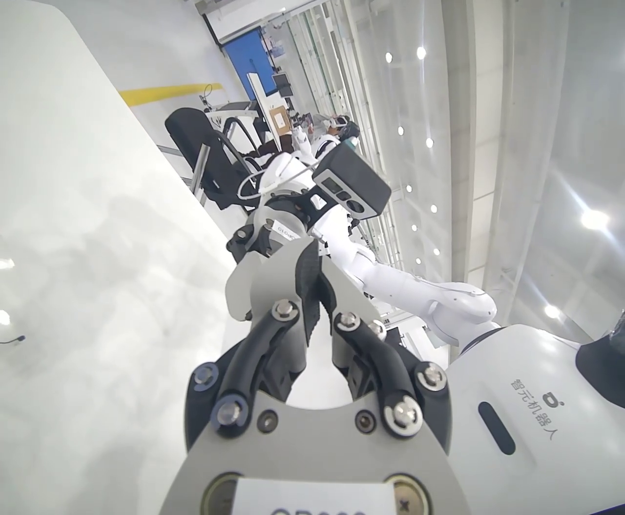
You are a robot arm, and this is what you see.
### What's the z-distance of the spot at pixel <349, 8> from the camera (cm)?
405.1 centimetres

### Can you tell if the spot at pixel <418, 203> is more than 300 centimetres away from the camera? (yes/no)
yes

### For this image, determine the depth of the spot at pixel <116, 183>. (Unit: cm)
34.3 centimetres

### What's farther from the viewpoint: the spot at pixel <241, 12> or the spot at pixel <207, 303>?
the spot at pixel <241, 12>

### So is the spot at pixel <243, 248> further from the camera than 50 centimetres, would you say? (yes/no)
no

